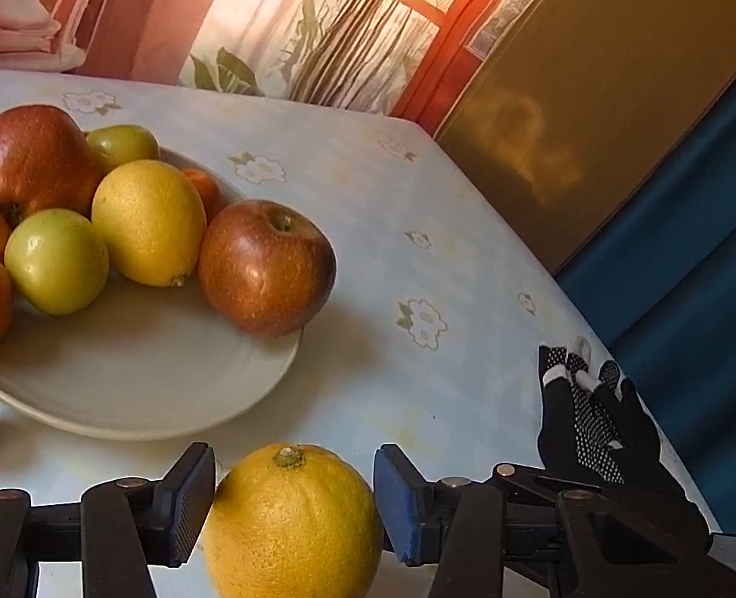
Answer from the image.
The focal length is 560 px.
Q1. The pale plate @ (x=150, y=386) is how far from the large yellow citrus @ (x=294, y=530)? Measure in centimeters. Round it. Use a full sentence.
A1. The actual distance between the large yellow citrus @ (x=294, y=530) and the pale plate @ (x=150, y=386) is close to 12 cm.

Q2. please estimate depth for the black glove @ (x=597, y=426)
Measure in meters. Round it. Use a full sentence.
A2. The range from the camera to the black glove @ (x=597, y=426) is 0.37 m.

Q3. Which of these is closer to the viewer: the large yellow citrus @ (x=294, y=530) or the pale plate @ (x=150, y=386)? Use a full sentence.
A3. Of the pale plate @ (x=150, y=386) and the large yellow citrus @ (x=294, y=530), the one nearer the lens is the large yellow citrus.

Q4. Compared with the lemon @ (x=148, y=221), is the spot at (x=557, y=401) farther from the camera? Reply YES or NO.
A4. YES

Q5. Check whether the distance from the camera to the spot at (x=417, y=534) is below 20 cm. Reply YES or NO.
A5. YES

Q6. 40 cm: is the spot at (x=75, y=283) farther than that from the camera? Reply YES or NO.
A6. NO

